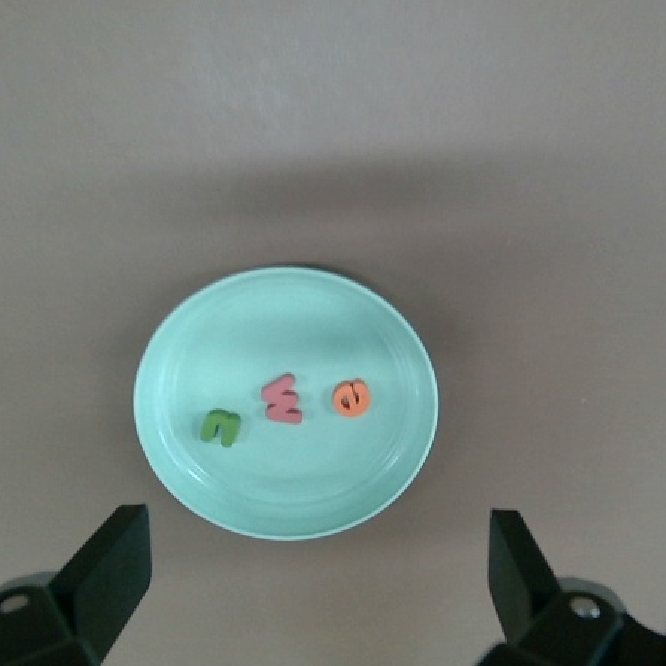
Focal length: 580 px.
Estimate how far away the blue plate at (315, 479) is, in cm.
37.9
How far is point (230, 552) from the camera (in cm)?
44.1
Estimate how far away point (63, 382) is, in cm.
39.2
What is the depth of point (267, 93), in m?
0.345
